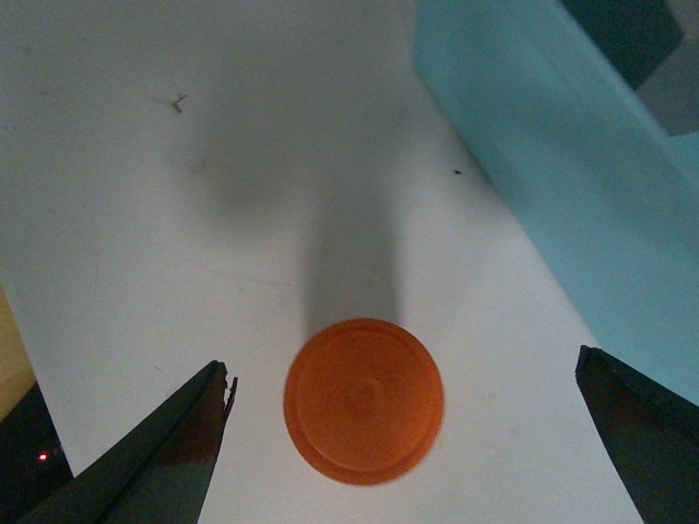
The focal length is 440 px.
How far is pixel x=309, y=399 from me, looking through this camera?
11.5 cm

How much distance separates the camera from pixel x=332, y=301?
20.1 cm

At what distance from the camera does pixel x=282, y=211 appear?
21.2 cm

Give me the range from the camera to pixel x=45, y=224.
20.6 cm

